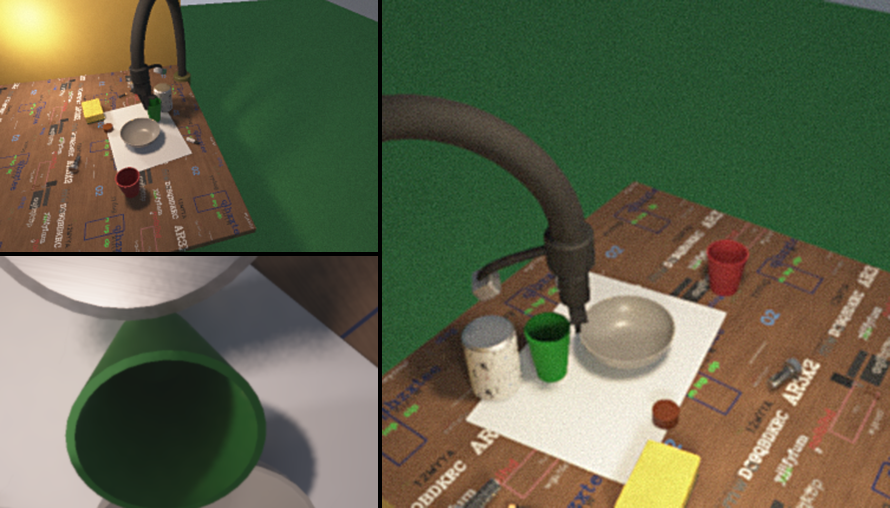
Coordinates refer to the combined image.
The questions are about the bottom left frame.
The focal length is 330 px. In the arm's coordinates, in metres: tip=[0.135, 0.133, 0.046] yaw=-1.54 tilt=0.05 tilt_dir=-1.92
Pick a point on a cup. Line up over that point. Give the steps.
Cup: at (165, 421)
Where the gripper would land: (153, 410)
Gap right in the image ≈ 0.005 m
Gap up in the image ≈ 0.018 m (as if seen from straight overhead; perspective puts the point's pixel below the landing spot)
Image right, in the arm's axes = (cos(yaw), sin(yaw)) = (cos(-1.54), sin(-1.54)) = (0.031, -1.000)
Image up, in the arm's axes = (-sin(yaw), cos(yaw)) = (1.000, 0.031)
Move = gap right × image right + gap up × image up = 0.005 × (0.031, -1.000) + 0.018 × (1.000, 0.031) = (0.018, -0.004) m
New position = tip + move = (0.135, 0.133) + (0.018, -0.004) = (0.153, 0.129) m
Length of the move = √(0.018² + (-0.004)²) = 0.018 m
Lined up before moving (within 0.02 m)? 0.018 < 0.02, so yes
